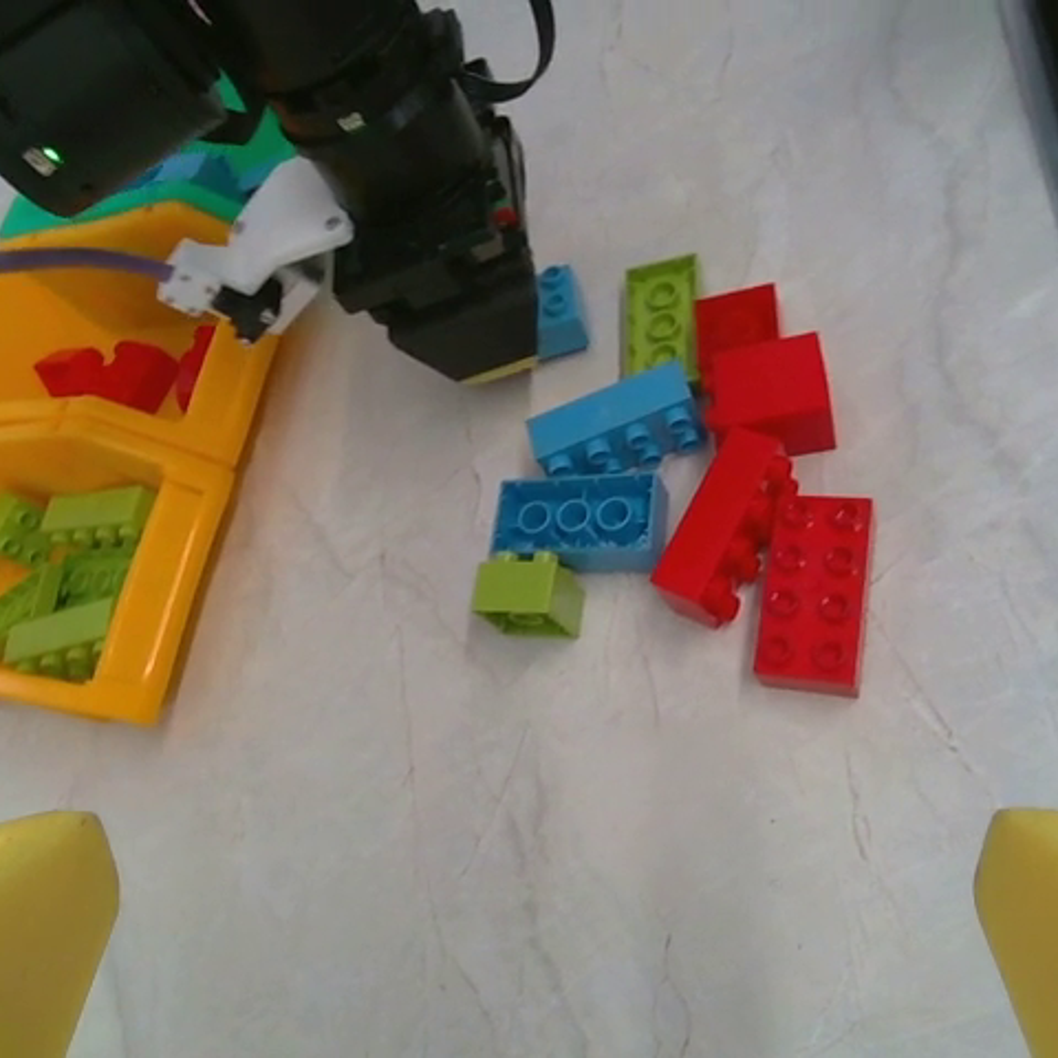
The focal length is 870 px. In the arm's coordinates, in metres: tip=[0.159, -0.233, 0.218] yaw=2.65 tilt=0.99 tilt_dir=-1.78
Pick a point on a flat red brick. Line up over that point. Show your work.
Flat red brick: pixel (814, 591)
Going straight down, the gripper lands at: (813, 931)
Gap right in the picture ~ 0.018 m
Gap up in the picture ~ 0.100 m
Picture right, in the arm's axes = (cos(yaw), sin(yaw)) = (cos(2.65), sin(2.65)) = (-0.882, 0.472)
Picture up, in the arm's axes = (-sin(yaw), cos(yaw)) = (-0.472, -0.882)
Move = gap right * picture right + gap up * picture up = 0.018 * (-0.882, 0.472) + 0.100 * (-0.472, -0.882) = (-0.063, -0.080) m
Target = tip + move = (0.159, -0.233) + (-0.063, -0.080) = (0.096, -0.313) m
Length of the move = sqrt((-0.063)**2 + (-0.080)**2) = 0.102 m
Lined up already (within 0.02 m)? 0.102 >= 0.02, so no
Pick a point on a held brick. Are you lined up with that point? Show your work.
Held brick: pixel (560, 307)
Going straight down, the gripper lands at: (813, 931)
Gap right in the picture ~ -0.064 m
Gap up in the picture ~ 0.242 m
Picture right, in the arm's axes = (cos(yaw), sin(yaw)) = (cos(2.65), sin(2.65)) = (-0.882, 0.472)
Picture up, in the arm's axes = (-sin(yaw), cos(yaw)) = (-0.472, -0.882)
Move = gap right * picture right + gap up * picture up = -0.064 * (-0.882, 0.472) + 0.242 * (-0.472, -0.882) = (-0.058, -0.244) m
Target = tip + move = (0.159, -0.233) + (-0.058, -0.244) = (0.101, -0.477) m
Length of the move = sqrt((-0.058)**2 + (-0.244)**2) = 0.251 m
Lined up (within 0.02 m)? 0.251 >= 0.02, so no
